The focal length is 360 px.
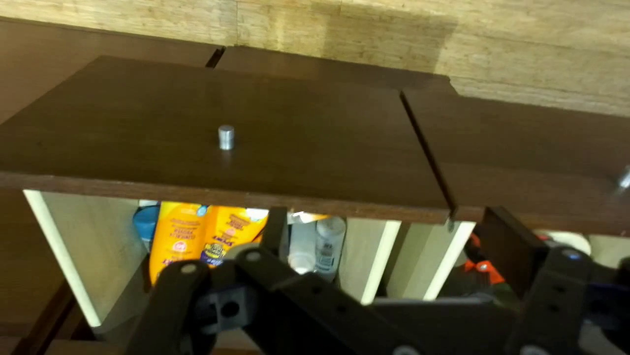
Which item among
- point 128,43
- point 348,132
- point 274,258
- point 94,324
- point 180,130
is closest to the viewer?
point 274,258

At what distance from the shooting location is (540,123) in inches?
16.25

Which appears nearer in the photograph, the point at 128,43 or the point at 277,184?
the point at 277,184

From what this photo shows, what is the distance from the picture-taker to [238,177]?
0.883 ft

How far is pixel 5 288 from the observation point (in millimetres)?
410

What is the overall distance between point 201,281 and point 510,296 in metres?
0.577

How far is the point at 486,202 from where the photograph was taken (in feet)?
0.913

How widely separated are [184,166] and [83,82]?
0.179 metres

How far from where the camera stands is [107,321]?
40.8 centimetres

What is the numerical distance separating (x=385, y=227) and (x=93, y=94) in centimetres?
29.6

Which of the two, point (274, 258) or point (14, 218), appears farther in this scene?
point (14, 218)

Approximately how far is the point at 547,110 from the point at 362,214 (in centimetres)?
32.5

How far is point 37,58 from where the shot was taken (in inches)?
34.92

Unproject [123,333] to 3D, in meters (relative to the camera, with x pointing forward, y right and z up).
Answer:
(0.426, -0.228, -0.182)

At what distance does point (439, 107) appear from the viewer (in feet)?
1.353

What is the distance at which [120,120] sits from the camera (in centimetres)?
30.9

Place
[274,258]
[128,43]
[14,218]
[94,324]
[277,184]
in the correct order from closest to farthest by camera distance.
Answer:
1. [274,258]
2. [277,184]
3. [94,324]
4. [14,218]
5. [128,43]

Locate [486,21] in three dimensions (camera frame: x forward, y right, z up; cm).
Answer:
(112.0, 52.6, 48.8)

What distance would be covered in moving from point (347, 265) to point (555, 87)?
120.6 centimetres

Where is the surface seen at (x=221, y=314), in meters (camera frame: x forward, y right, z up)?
(0.114, -0.030, -0.043)

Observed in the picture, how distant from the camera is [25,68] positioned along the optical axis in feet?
2.744

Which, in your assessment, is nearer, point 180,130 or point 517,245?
point 517,245

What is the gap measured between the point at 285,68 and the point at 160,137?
82.2 centimetres
